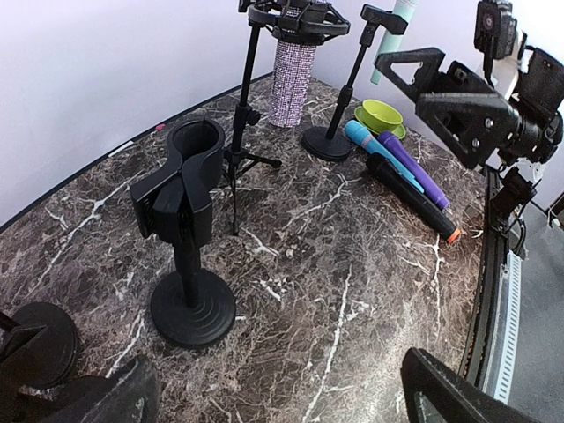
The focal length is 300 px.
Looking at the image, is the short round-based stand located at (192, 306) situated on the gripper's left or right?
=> Pretty sure it's left.
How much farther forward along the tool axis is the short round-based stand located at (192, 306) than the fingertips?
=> I'd say 20.3 cm.
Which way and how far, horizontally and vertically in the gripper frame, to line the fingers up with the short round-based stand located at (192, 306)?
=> It's 10.2 cm left and 15.3 cm down in the gripper's frame.
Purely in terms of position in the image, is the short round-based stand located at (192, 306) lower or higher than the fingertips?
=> The short round-based stand located at (192, 306) is higher in the image.
